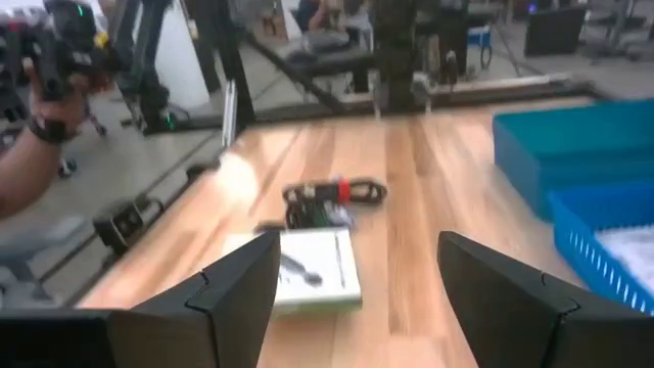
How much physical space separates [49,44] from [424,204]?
64.7cm

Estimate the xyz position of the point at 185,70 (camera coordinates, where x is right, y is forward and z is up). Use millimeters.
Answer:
(-1683, 3911, 1378)

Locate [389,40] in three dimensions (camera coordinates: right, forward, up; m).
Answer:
(0.123, 0.649, 0.287)

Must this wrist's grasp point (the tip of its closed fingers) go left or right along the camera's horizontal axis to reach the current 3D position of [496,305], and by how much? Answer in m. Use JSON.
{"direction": "right", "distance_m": 0.028}

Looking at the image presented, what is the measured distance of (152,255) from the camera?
1.320 feet

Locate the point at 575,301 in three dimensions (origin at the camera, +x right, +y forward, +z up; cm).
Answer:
(4.7, 6.1, -2.1)

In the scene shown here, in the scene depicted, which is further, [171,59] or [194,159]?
[171,59]

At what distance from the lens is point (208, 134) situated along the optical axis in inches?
30.84

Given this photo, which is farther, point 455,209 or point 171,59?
point 171,59

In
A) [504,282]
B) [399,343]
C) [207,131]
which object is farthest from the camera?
[207,131]

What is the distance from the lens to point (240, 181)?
1.795 ft

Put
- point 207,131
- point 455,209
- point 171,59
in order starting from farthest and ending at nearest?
point 171,59 → point 207,131 → point 455,209

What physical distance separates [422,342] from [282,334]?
0.114m

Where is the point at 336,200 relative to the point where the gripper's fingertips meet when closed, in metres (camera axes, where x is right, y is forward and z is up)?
(0.001, 0.302, 0.001)

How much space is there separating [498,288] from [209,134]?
0.788 metres

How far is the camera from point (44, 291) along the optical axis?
14.39 inches

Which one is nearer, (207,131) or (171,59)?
(207,131)

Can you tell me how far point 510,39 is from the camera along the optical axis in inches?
128.13

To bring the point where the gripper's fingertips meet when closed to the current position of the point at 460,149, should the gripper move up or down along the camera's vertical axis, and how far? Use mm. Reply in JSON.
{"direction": "up", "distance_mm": 78}

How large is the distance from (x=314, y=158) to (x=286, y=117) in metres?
0.230

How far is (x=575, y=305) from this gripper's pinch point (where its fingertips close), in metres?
0.060

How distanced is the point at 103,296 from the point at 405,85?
62.8 centimetres

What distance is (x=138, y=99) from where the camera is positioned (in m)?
0.796

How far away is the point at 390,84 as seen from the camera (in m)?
0.703

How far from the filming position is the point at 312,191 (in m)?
0.398

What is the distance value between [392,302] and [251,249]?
236 mm

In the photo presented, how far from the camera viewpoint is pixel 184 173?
0.606 m
